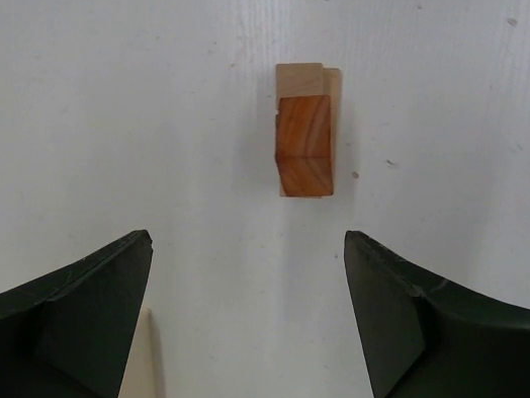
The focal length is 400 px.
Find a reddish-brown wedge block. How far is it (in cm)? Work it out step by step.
Location: (302, 153)
Opposite edges: (302, 97), (305, 197)
Size in the image = sqrt((305 - 302)**2 + (197 - 97)**2) = 100 px
Real size ~ 5.8 cm
Distance = focal length * real size / size in the image = 400 * 5.8 / 100 = 23.2 cm
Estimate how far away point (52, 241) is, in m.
0.38
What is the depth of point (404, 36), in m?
0.28
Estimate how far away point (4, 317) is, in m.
0.07
